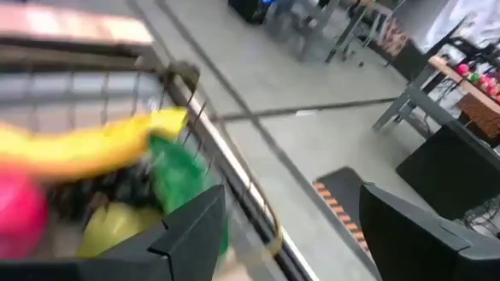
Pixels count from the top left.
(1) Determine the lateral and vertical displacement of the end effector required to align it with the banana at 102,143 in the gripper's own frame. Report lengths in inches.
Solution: Left: 6.2 inches, down: 0.9 inches
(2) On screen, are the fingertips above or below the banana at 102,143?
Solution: Below
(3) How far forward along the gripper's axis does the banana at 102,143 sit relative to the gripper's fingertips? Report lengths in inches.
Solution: 5.1 inches
